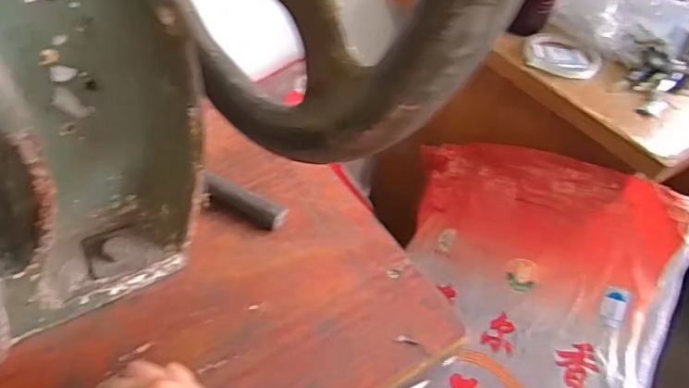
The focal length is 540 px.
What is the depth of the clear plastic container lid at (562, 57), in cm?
69.7
